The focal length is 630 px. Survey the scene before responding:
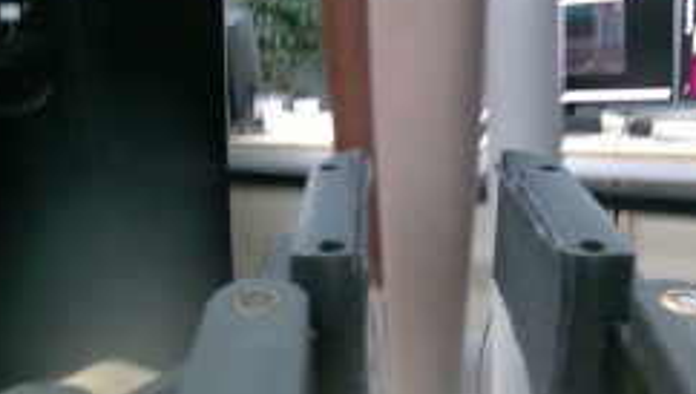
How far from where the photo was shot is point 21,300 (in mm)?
1559

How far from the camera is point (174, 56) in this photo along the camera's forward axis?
1.442 m

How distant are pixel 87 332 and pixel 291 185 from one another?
78.0cm

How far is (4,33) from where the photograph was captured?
144.7cm

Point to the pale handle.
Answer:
(427, 35)

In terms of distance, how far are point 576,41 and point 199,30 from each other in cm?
97.8

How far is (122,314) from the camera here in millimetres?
1706

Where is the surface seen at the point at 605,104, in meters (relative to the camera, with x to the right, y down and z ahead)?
(0.699, -0.250, 1.648)

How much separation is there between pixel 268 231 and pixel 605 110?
3.366 ft

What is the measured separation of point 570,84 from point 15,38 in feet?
4.586

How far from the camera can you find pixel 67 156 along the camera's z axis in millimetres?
1607

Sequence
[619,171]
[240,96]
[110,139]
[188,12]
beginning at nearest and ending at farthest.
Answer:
[619,171]
[188,12]
[110,139]
[240,96]

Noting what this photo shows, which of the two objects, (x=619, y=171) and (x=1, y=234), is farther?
(x=1, y=234)

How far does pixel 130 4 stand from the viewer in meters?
1.468

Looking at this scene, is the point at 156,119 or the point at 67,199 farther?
the point at 67,199

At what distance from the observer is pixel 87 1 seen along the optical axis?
1.480 metres

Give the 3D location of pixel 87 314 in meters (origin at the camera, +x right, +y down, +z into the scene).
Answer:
(-0.685, 0.310, 1.703)

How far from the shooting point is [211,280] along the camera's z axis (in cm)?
151.9
